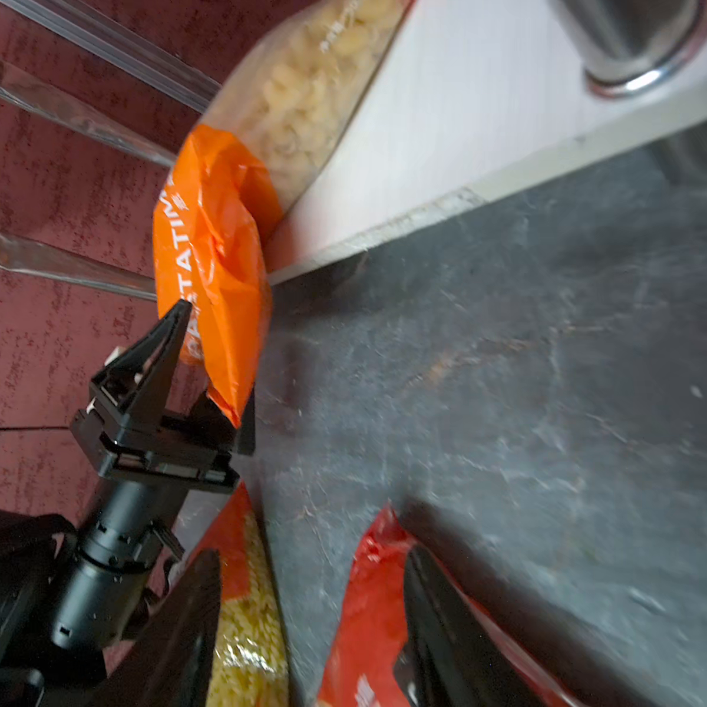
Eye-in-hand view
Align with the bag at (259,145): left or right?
left

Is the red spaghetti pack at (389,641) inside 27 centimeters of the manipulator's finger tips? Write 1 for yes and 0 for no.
1

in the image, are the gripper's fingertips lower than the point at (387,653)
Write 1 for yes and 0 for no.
0

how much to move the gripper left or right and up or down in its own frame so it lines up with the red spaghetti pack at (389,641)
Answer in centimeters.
3.7 centimeters right, 9.5 centimeters down

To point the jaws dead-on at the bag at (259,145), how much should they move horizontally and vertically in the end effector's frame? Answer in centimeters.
2.3 centimeters left, 8.0 centimeters up

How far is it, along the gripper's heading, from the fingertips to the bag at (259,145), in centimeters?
19.1 centimeters

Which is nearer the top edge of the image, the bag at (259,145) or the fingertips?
the bag at (259,145)

